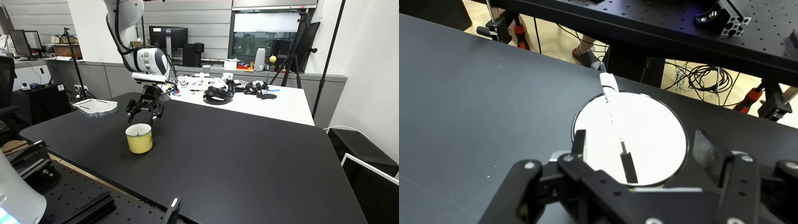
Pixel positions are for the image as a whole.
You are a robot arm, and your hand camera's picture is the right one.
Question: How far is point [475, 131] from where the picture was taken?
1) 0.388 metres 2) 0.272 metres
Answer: 2

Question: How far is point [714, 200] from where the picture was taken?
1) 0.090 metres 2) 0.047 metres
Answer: 1

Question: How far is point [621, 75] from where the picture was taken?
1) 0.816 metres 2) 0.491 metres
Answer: 2

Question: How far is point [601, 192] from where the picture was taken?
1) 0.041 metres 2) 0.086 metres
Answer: 2

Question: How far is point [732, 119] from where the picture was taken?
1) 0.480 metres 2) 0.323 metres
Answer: 2

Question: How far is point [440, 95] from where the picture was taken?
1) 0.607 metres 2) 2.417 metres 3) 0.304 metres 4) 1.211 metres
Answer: 3

